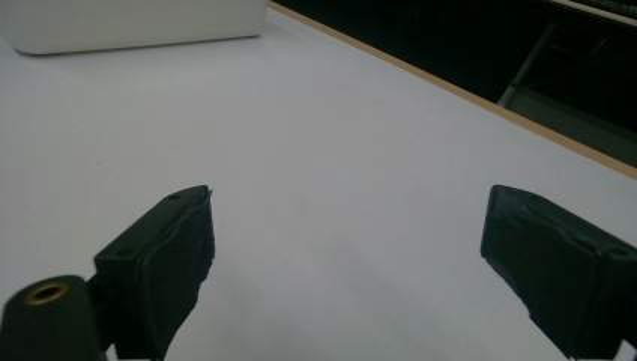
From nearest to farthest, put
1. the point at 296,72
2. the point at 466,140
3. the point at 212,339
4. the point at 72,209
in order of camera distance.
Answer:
the point at 212,339
the point at 72,209
the point at 466,140
the point at 296,72

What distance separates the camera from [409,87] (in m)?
0.408

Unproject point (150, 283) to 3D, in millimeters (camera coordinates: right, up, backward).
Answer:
(-32, -20, -62)

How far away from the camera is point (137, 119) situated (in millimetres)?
248

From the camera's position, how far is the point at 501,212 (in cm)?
8.8

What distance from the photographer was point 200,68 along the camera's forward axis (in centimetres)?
33.5

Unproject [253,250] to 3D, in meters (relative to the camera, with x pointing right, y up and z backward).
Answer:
(-0.035, -0.038, -0.179)

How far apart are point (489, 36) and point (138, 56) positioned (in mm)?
1740

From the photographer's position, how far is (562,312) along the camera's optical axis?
6.9 cm

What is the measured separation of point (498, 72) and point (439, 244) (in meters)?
1.703

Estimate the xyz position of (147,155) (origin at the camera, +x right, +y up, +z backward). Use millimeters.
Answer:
(-115, 17, -220)

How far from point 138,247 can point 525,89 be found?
1.788m

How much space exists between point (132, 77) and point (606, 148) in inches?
69.02

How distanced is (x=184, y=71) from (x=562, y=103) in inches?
67.10

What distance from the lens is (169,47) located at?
35.7 cm

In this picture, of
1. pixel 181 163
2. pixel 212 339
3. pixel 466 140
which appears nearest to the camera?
pixel 212 339

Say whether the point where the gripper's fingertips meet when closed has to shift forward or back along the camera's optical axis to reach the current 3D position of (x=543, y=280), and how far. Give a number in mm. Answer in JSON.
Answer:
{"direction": "back", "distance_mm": 38}

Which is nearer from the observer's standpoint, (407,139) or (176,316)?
(176,316)

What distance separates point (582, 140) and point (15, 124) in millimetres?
1811

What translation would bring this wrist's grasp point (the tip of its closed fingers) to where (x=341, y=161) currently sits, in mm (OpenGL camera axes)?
(10, 21, -147)

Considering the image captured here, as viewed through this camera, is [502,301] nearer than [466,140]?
Yes

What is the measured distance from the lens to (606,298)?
6.2cm

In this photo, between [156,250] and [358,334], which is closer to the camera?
[156,250]

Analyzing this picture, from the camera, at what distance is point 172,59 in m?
0.337

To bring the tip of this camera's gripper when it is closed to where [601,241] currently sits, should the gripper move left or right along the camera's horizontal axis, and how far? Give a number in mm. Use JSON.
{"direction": "right", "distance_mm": 48}

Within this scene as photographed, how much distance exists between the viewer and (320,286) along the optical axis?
17.1 centimetres

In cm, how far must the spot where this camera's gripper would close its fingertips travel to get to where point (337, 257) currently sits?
8.4
